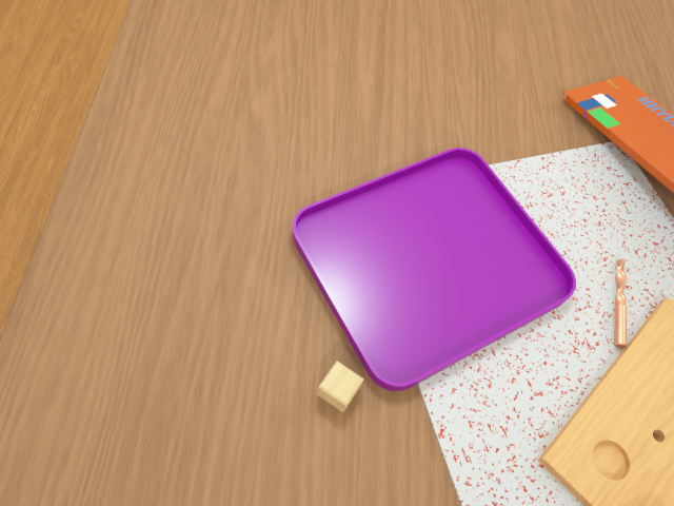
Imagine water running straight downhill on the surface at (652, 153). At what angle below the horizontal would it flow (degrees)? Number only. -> 11
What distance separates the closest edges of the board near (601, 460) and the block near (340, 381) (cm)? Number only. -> 11.2
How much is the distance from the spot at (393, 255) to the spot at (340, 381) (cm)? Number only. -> 10.1
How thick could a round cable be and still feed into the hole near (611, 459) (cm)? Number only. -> 2.2
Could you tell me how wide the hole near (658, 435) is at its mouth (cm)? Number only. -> 0.7
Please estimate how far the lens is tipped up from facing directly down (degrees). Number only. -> 29
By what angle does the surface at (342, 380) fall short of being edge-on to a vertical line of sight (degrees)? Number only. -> 90
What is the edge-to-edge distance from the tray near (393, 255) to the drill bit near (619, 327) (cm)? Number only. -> 3.1
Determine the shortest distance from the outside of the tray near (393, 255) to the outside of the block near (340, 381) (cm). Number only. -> 0.8
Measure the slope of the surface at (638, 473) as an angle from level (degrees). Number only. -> 0
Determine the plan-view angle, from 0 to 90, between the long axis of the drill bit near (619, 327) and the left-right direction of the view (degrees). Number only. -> 74
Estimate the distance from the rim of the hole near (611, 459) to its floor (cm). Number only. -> 0.4
